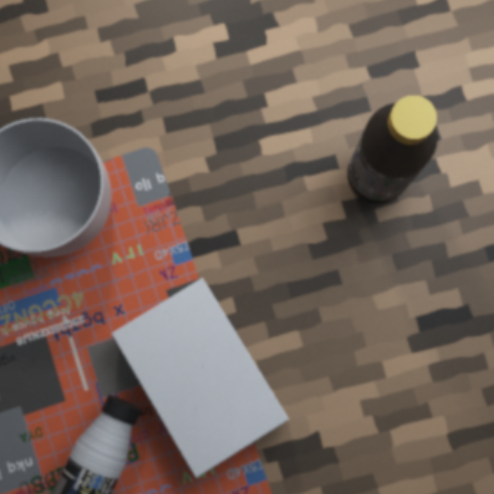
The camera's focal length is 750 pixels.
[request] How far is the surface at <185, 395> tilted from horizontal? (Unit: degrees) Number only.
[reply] 0
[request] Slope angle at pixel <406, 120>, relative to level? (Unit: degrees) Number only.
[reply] 0
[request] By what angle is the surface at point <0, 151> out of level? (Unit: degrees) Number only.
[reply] 87
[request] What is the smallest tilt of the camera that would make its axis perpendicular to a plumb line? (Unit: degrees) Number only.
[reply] 81
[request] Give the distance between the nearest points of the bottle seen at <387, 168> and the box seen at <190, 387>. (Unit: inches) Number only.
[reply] 6
